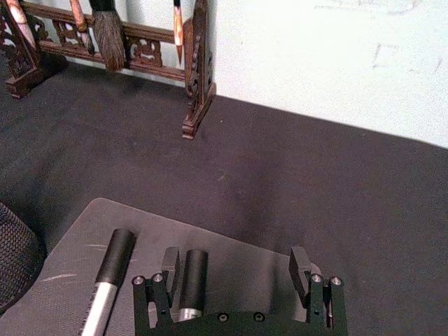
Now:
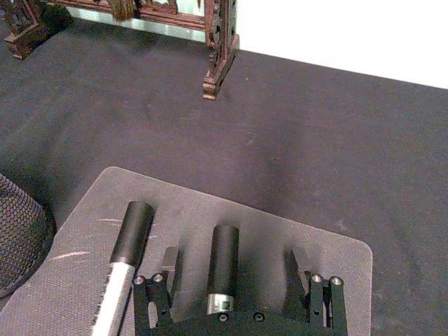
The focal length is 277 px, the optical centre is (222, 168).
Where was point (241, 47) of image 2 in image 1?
[217, 93]
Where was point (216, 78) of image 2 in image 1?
[194, 121]
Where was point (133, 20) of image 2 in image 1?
[123, 70]
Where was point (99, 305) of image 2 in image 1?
[85, 320]
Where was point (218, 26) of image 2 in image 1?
[195, 79]
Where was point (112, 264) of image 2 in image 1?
[97, 284]
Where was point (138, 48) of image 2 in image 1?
[126, 92]
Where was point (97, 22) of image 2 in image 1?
[90, 67]
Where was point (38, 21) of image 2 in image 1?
[37, 66]
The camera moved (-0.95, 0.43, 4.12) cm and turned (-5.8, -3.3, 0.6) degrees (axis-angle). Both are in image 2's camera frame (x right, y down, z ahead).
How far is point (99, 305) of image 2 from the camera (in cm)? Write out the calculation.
Same point in image 1: (85, 320)
Lens distortion: small
With the camera's turn undone = (85, 320) rotated by (5.8, 3.3, -0.6) degrees = (112, 283)
Shift in y = 283 − 305 = -22 px
Pixels from centre = 283 − 168 = 115 px
Depth = (focal length × move down − pixels from centre × move ahead) / shift = (277 × 0.43 − 115 × 4.12) / (-22) = (119.11 − 473.8) / (-22) = -354.69 / (-22) = 16.1 cm
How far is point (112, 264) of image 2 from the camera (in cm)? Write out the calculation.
Same point in image 1: (97, 284)
Lens distortion: small
With the camera's turn undone = (97, 284) rotated by (5.8, 3.3, -0.6) degrees = (121, 251)
Shift in y = 251 − 264 = -13 px
Pixels from centre = 251 − 168 = 83 px
Depth = (focal length × move down − pixels from centre × move ahead) / shift = (277 × 0.43 − 83 × 4.12) / (-13) = (119.11 − 341.96) / (-13) = -222.85 / (-13) = 17.1 cm
